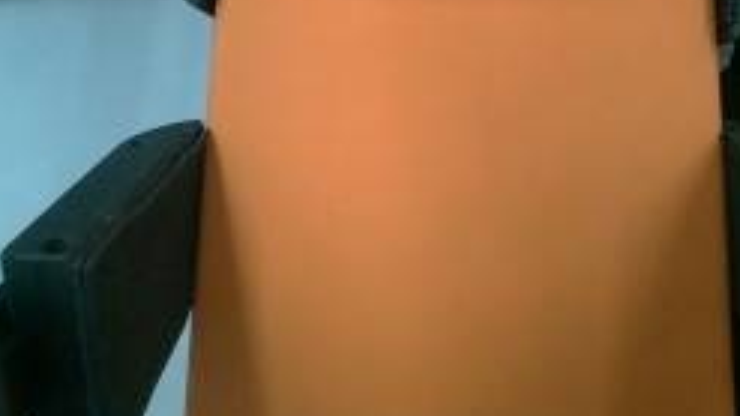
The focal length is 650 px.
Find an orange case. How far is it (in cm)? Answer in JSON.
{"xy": [462, 321], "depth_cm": 8.4}
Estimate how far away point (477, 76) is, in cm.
8.8
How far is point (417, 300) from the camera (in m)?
0.08
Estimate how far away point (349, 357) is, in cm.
8.4
